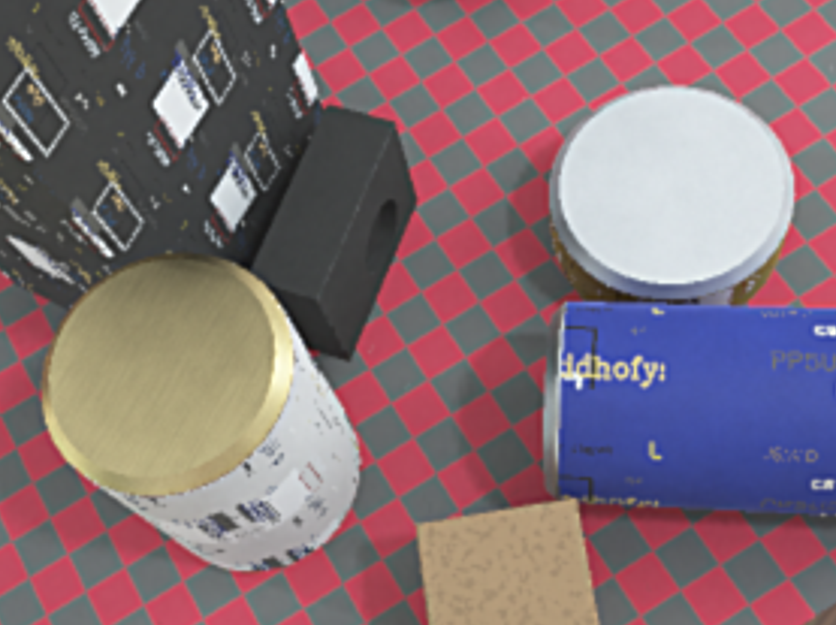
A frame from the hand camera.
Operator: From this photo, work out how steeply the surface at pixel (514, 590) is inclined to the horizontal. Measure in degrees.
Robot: ~0°.
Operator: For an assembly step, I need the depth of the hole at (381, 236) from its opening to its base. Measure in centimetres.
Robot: ~0.6 cm.
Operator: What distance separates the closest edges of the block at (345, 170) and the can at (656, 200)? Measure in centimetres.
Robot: ~5.3 cm.
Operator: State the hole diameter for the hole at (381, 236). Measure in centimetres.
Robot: ~2.8 cm.
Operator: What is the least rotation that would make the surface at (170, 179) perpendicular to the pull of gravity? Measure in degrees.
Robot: ~90°.
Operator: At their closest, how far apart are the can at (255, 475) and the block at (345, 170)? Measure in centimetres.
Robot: ~1.3 cm.
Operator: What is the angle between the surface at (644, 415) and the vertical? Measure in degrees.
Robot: ~65°.
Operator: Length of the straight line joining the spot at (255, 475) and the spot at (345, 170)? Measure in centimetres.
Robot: ~12.5 cm.
